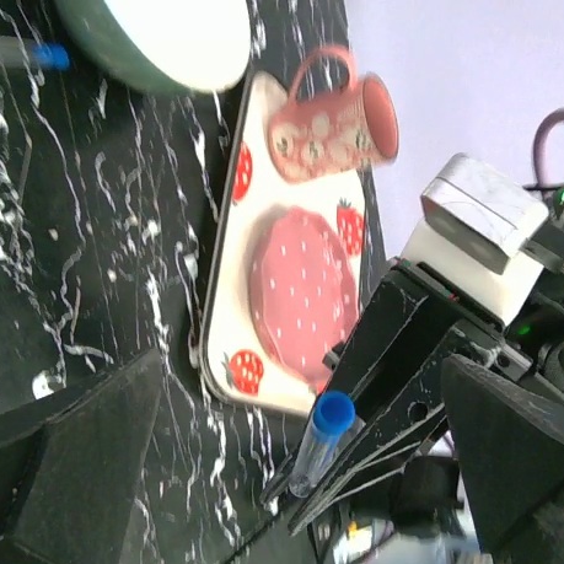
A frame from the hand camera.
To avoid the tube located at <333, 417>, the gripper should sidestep left.
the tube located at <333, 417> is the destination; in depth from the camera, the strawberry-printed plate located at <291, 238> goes closer
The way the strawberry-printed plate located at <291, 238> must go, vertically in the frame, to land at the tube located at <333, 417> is down.
